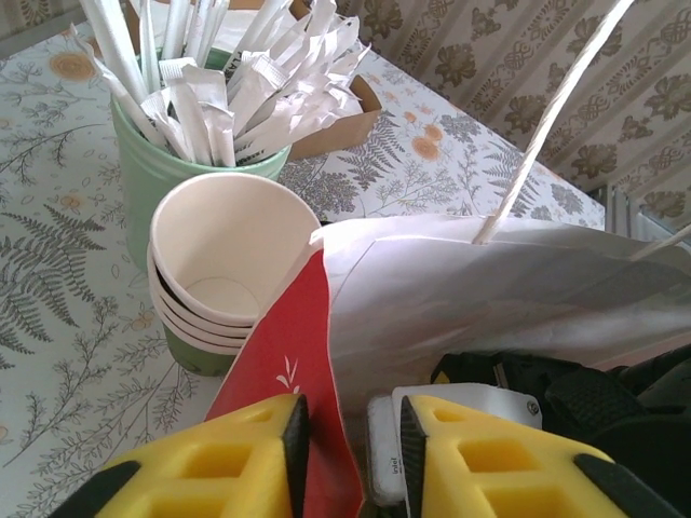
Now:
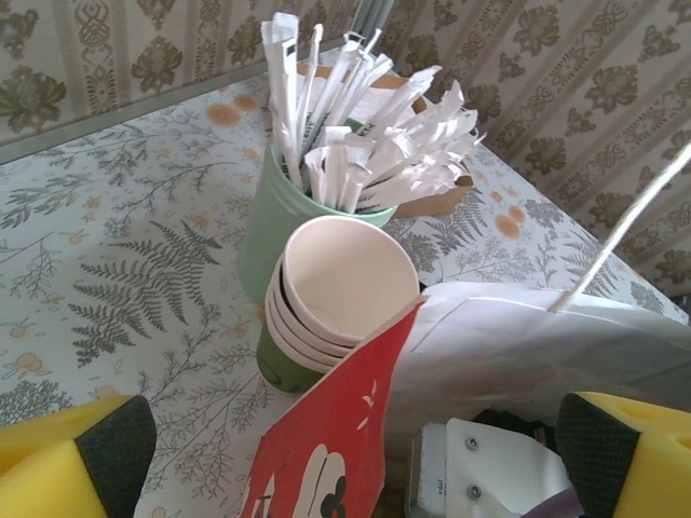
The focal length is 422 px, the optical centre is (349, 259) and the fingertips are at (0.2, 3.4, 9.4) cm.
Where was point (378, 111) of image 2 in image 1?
[245, 35]
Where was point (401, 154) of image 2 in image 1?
[268, 85]
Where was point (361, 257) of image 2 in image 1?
[255, 215]
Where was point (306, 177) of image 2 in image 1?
[160, 131]
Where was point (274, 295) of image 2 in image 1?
[154, 284]
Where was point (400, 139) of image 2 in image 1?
[262, 66]
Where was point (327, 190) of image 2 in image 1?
[193, 144]
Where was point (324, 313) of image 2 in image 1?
[234, 283]
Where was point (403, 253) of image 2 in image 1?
[300, 201]
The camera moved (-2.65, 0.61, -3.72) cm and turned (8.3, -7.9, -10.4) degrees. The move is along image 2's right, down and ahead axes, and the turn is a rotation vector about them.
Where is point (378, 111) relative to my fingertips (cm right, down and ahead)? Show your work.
Match in image 1: (245, 35)
Lens distortion: small
Without the rotation = (245, 35) rotated by (-8.3, 7.9, 10.4) degrees = (343, 103)
Parallax in x = 343 - 378 = -35 px
Pixels from centre = 343 - 349 = -6 px
Depth = (focal length × move right - pixels from centre × move ahead) / parallax = (422 × (-2.65) - (-6) × (-3.72)) / (-35) = (-1118.3 - 22.32) / (-35) = -1140.62 / (-35) = 32.6 cm
Right of the camera = (x - centre x) × depth / focal length = (378 - 349) × 32.6 / 422 = 2.2 cm
Down from the camera = (y - centre y) × depth / focal length = (111 - 259) × 32.6 / 422 = -11.4 cm
From the fingertips = (right, down, depth) - fingertips = (2.2, -11.4, 32.6) - (0.2, 3.4, 9.4) = (2.0, -14.8, 23.2) cm
Would the fingertips close on that exact spot? no
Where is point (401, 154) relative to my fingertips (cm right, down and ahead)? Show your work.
Match in image 1: (268, 85)
Lens distortion: small
Without the rotation = (268, 85) rotated by (-8.3, 7.9, 10.4) degrees = (355, 149)
Parallax in x = 355 - 401 = -46 px
Pixels from centre = 355 - 349 = 6 px
Depth = (focal length × move right - pixels from centre × move ahead) / parallax = (422 × (-2.65) - 6 × (-3.72)) / (-46) = (-1118.3 - (-22.32)) / (-46) = -1095.98 / (-46) = 23.8 cm
Right of the camera = (x - centre x) × depth / focal length = (401 - 349) × 23.8 / 422 = 2.9 cm
Down from the camera = (y - centre y) × depth / focal length = (154 - 259) × 23.8 / 422 = -5.9 cm
From the fingertips = (right, down, depth) - fingertips = (2.9, -5.9, 23.8) - (0.2, 3.4, 9.4) = (2.7, -9.3, 14.4) cm
Would the fingertips close on that exact spot? no
